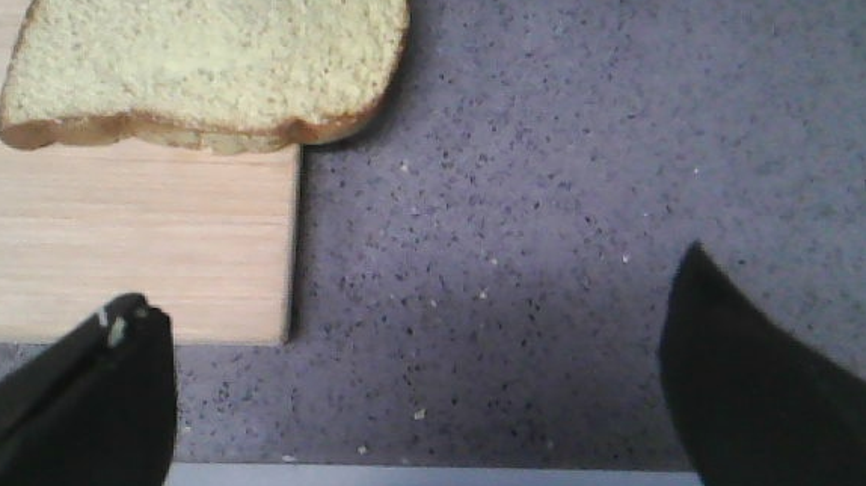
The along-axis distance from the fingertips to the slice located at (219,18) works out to 18.3 cm.
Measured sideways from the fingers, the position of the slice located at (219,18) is 7.3 cm left.
